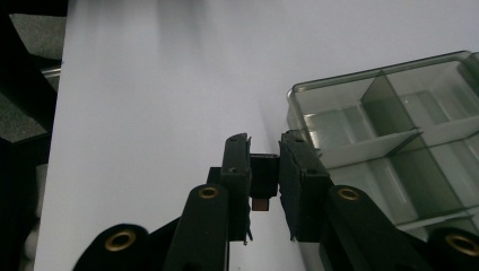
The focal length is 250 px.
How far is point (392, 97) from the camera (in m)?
0.160
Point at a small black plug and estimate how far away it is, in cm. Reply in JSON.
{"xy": [263, 186], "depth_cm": 9.2}
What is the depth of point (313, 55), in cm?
22.8
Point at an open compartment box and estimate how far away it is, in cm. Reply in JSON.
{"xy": [395, 141], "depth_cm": 15.2}
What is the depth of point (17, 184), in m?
0.252
